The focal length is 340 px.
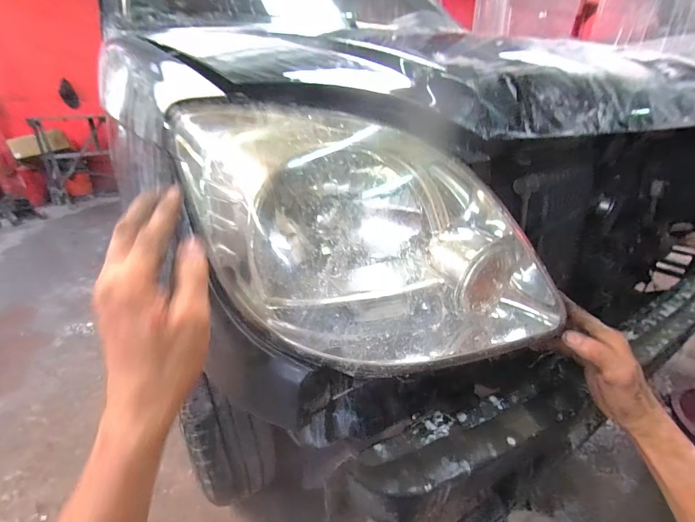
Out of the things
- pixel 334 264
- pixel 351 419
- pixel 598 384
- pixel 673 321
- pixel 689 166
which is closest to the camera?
pixel 334 264

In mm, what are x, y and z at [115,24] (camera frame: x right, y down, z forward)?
(-585, -598, 858)

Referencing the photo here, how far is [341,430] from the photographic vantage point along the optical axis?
48.7 cm

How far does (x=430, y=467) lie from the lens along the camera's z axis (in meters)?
0.35

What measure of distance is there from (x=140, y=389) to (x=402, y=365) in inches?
7.97

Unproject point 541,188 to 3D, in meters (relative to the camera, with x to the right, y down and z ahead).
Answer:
(0.294, -0.110, 0.515)

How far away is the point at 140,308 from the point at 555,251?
62.5 centimetres

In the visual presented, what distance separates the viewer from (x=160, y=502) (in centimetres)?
87.9

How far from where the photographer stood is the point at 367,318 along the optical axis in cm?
29.3

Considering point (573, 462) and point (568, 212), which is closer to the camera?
point (568, 212)

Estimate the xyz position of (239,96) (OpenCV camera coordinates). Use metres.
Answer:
(-0.109, -0.167, 0.345)

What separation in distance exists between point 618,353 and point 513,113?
0.882ft

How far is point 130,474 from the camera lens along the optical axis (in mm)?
215

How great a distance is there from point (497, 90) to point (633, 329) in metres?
0.39

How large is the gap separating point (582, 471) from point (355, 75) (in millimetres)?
1159

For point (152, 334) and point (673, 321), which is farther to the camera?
point (673, 321)

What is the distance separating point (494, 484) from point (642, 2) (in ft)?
8.91

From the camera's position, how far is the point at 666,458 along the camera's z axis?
0.33 meters

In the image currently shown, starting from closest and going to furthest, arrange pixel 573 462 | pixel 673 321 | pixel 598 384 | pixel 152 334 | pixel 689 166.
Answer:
pixel 152 334 → pixel 598 384 → pixel 673 321 → pixel 689 166 → pixel 573 462

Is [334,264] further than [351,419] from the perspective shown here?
No

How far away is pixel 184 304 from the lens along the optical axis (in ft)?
0.75

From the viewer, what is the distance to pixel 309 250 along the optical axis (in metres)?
0.28

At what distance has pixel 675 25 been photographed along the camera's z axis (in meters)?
1.87
